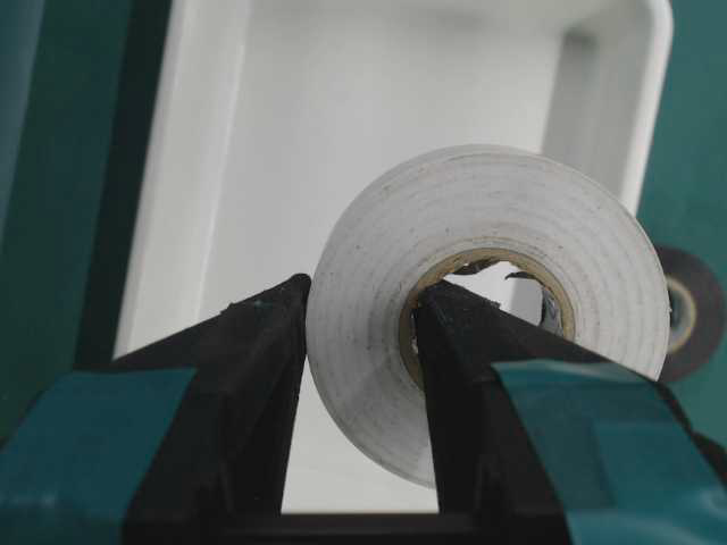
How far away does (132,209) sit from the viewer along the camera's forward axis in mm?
385

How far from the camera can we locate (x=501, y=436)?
3.36 inches

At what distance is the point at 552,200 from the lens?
5.38 inches

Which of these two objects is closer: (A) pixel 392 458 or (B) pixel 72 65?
(A) pixel 392 458

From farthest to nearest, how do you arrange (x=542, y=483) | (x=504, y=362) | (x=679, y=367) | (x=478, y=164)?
(x=679, y=367), (x=478, y=164), (x=504, y=362), (x=542, y=483)

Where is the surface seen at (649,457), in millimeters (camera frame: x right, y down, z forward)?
(32, 21, 78)

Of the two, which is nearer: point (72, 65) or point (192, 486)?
point (192, 486)

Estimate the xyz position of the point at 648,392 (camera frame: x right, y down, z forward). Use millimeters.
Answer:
(37, 16, 92)

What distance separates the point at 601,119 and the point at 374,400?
0.255 meters

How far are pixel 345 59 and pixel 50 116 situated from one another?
16.1 cm

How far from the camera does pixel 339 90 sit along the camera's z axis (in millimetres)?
377

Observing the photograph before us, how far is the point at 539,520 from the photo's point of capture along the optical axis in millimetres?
72

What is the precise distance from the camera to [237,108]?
1.249 ft

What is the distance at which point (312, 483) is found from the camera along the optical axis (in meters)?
0.386

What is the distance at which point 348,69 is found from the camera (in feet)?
1.233

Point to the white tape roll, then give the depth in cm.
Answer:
[500, 199], 13.7 cm

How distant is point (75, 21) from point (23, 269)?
136 mm

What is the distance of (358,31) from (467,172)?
0.260m
